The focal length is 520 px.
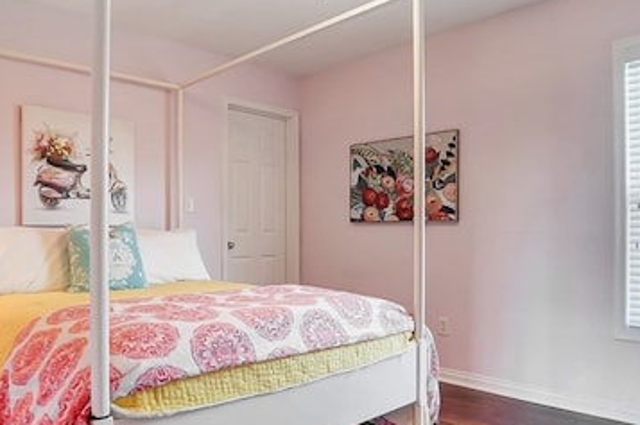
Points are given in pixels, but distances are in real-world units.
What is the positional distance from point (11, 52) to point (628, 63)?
3.39 m

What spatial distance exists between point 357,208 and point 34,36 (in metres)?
2.56

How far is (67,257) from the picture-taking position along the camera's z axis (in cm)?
265

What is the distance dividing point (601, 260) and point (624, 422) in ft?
2.87

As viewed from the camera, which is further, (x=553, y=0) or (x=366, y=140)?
(x=366, y=140)

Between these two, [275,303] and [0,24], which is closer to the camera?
[275,303]

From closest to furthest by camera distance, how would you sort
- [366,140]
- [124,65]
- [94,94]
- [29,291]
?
[94,94]
[29,291]
[124,65]
[366,140]

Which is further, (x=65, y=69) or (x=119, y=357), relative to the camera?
(x=65, y=69)

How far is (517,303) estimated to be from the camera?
3348 millimetres

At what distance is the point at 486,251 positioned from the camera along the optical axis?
3.50 m

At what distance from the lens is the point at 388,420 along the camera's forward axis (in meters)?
2.49

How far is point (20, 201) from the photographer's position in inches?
116

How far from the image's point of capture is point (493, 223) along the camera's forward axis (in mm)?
3471

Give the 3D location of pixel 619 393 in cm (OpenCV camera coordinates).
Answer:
(164, 100, 294)

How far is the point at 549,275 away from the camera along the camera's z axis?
3.22 m

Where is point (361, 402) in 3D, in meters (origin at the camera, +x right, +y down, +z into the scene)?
(0.16, 0.75, 2.02)

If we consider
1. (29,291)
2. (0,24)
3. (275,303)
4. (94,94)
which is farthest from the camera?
(0,24)

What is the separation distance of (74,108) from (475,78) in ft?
8.66

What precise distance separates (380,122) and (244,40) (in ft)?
3.98

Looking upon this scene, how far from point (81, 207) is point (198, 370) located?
7.00ft

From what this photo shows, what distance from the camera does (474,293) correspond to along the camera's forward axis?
3.54 m

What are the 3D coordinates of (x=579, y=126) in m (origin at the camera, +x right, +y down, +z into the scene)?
(1.49, -0.49, 3.13)

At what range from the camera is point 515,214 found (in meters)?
3.38
